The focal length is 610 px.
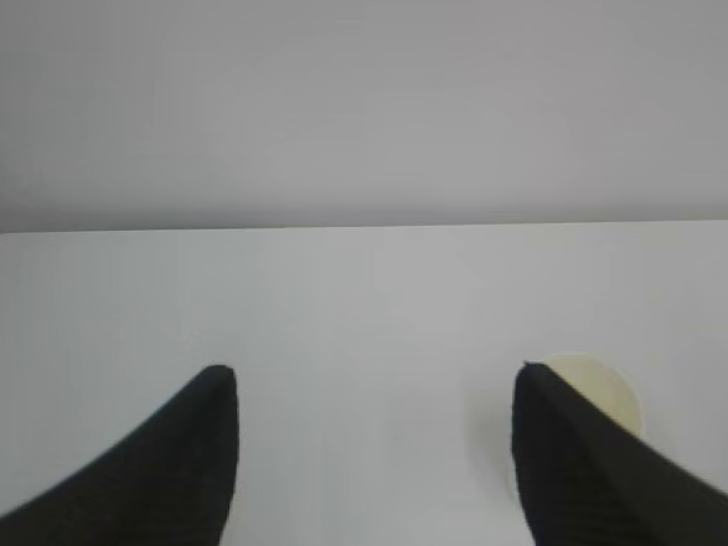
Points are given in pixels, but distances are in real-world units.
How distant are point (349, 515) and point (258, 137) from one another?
1.033 feet

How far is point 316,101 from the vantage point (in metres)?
0.498

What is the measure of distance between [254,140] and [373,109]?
109 mm

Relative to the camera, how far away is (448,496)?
38.9 cm

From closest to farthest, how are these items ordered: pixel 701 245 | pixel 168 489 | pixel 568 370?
pixel 168 489 → pixel 568 370 → pixel 701 245

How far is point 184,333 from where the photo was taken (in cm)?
48.8

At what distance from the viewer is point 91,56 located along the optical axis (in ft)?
1.545

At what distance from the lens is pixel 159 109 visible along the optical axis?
0.508 metres

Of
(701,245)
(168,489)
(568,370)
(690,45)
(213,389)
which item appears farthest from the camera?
(701,245)

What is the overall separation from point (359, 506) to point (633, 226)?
362 mm

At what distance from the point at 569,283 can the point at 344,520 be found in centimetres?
27.1

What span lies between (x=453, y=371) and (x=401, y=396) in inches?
1.76

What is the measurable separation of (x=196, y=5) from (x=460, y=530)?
1.295ft

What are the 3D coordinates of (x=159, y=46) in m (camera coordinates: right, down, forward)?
(-0.156, -0.173, 0.463)

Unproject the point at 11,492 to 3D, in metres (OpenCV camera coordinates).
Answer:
(-0.224, 0.139, 0.397)

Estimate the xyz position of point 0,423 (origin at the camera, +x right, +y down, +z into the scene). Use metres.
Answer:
(-0.252, 0.104, 0.433)

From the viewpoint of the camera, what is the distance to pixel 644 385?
443 mm

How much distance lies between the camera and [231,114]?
0.510 m

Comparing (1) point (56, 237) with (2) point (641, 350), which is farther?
(1) point (56, 237)

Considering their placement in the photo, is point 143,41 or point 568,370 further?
point 143,41

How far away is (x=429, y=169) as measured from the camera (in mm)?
553

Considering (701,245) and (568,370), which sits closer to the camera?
(568,370)

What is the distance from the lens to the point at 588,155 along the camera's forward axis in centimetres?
53.8
